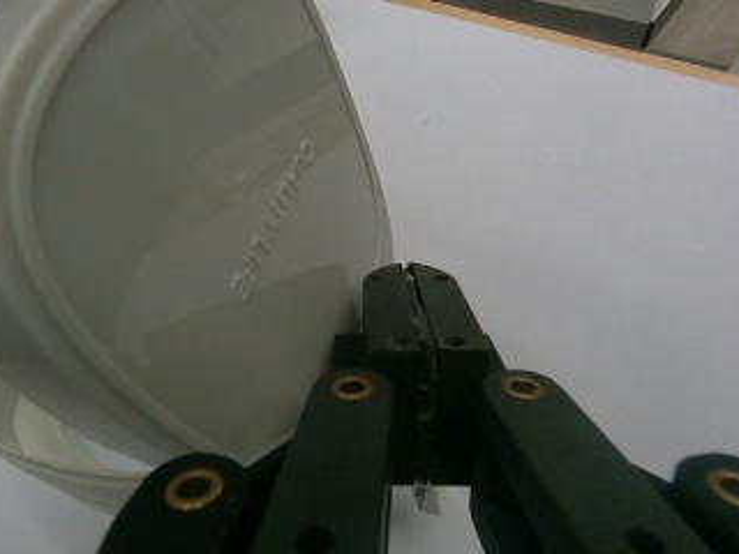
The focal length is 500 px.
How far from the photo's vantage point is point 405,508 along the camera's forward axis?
18.4 cm

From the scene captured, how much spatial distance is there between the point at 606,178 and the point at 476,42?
0.17 metres

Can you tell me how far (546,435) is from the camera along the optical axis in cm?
6.3

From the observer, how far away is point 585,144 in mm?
297

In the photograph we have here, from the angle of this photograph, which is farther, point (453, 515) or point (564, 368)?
point (564, 368)

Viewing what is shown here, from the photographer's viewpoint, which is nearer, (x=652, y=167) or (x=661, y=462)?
(x=661, y=462)

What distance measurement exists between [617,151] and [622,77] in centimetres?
8.0

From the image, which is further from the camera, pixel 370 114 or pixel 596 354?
pixel 370 114

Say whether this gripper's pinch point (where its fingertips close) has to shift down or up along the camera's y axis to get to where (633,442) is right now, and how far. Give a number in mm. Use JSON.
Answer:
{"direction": "down", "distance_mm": 56}

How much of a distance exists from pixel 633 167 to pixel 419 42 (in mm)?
194

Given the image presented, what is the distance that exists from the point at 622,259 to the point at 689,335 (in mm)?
46

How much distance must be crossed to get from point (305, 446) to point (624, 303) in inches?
8.17

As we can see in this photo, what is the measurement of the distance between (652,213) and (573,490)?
0.808 ft

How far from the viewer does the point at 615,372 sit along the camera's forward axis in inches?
8.18

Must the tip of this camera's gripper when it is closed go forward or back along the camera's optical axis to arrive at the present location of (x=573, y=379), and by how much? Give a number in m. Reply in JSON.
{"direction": "forward", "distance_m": 0.095}

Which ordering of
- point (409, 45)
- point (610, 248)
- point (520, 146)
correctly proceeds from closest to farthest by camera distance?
point (610, 248)
point (520, 146)
point (409, 45)

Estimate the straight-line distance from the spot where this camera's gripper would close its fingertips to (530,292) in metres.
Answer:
0.14

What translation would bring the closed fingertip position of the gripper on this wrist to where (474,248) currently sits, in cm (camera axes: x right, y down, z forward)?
(4.6, -2.1, 14.4)

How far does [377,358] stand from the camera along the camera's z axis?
8.2 cm

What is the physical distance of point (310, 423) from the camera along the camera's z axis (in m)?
0.07

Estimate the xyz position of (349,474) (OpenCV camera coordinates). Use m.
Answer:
(-0.002, 0.022, 0.057)

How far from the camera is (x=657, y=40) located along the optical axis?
1520mm

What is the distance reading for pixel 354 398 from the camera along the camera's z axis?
71mm

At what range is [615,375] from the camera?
207 mm

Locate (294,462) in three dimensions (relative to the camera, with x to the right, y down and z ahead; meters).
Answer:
(-0.009, 0.022, 0.058)

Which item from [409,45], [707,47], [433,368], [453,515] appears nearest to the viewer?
[433,368]

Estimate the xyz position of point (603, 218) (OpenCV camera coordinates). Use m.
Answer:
(0.121, -0.030, 0.260)
